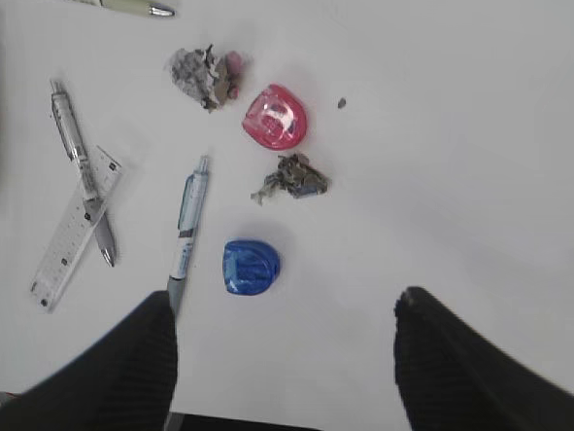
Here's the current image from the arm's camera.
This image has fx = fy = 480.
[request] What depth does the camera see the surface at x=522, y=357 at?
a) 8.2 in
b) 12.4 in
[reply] b
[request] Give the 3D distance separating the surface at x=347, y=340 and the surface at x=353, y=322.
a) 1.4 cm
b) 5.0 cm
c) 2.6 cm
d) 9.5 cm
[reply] a
